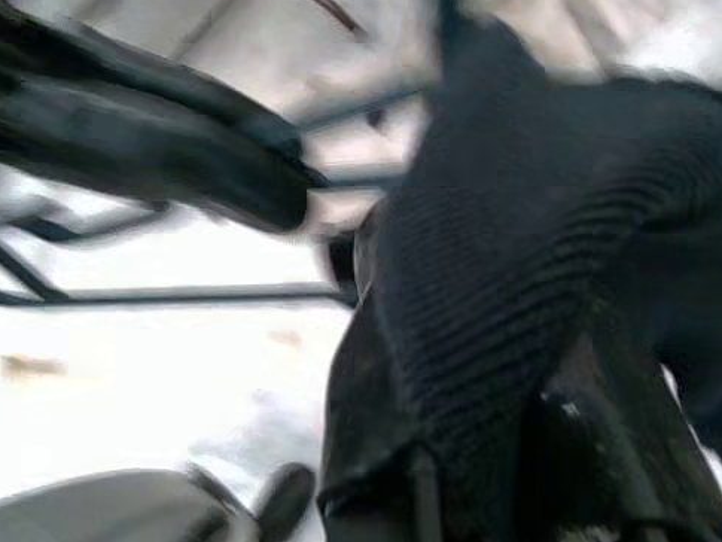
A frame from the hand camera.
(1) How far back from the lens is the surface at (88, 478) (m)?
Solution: Its depth is about 0.441m.
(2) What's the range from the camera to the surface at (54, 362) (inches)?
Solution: The depth is 39.8in.
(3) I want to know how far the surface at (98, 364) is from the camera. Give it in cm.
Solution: Maybe 99.2cm.
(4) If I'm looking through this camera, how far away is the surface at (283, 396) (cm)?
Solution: It's about 90.6cm away.
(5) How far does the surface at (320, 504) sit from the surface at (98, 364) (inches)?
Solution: Best guess: 39.6in.
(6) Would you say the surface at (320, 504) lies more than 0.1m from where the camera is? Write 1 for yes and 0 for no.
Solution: 0
